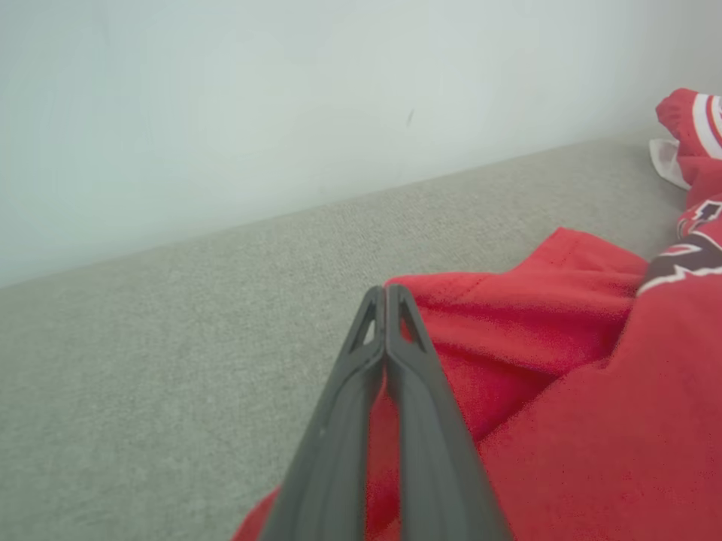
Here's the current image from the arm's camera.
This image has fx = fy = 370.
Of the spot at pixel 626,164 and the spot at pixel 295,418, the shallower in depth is the spot at pixel 295,418.
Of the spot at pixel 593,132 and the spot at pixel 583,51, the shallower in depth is the spot at pixel 583,51.
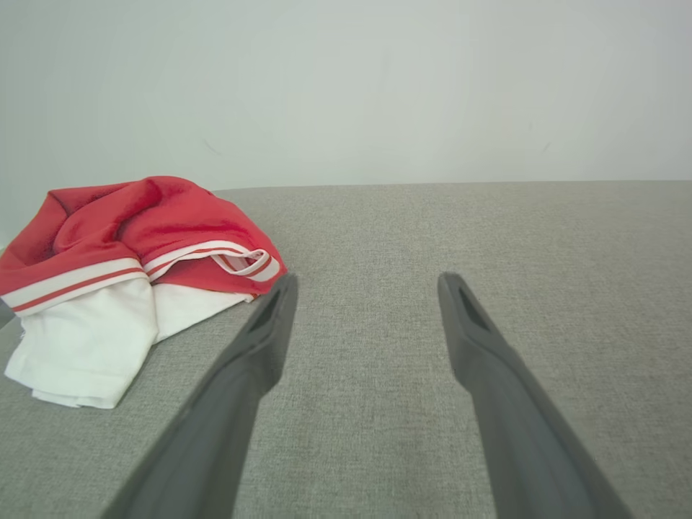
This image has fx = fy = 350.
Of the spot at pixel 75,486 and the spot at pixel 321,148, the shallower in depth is the spot at pixel 75,486.
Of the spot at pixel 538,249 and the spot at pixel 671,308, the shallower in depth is the spot at pixel 671,308.
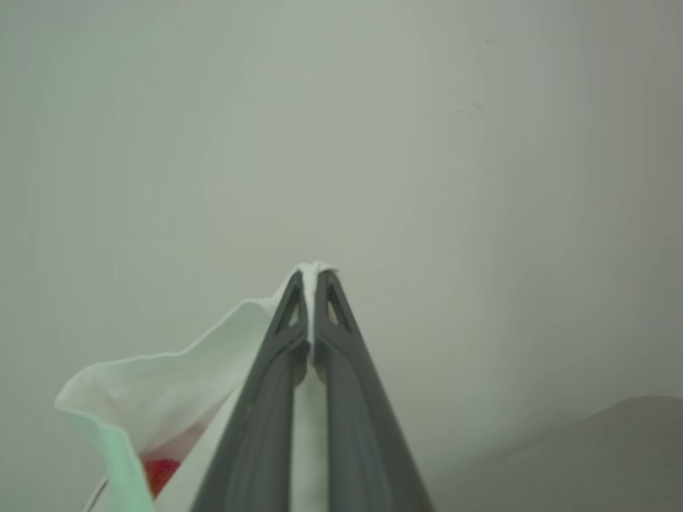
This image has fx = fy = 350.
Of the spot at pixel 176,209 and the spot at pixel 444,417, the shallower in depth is the spot at pixel 176,209.
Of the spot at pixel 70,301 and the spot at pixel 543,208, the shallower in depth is the spot at pixel 70,301.
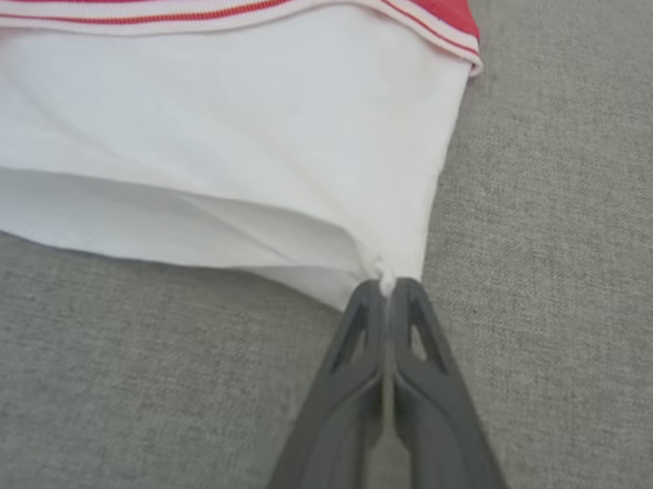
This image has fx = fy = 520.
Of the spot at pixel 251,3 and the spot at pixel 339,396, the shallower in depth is the spot at pixel 339,396.
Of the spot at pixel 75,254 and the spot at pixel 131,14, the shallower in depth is the spot at pixel 75,254.
